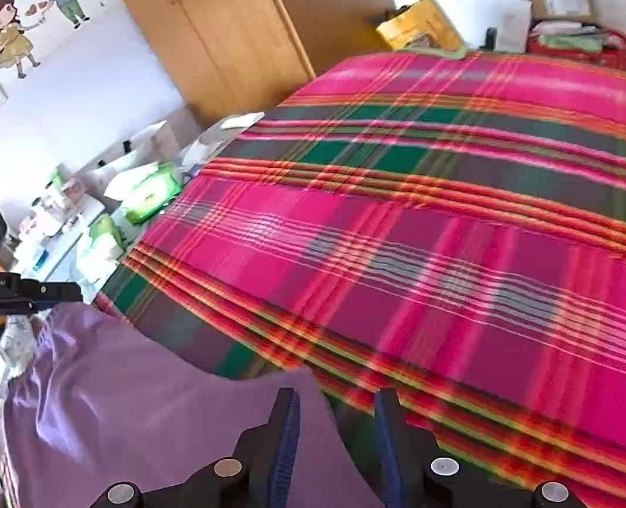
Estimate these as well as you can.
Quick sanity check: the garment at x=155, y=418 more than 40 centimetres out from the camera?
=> no
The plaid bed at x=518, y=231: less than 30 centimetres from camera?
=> yes
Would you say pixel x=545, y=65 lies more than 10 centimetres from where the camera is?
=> yes
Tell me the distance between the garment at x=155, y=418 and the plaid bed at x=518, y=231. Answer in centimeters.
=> 22.9 centimetres
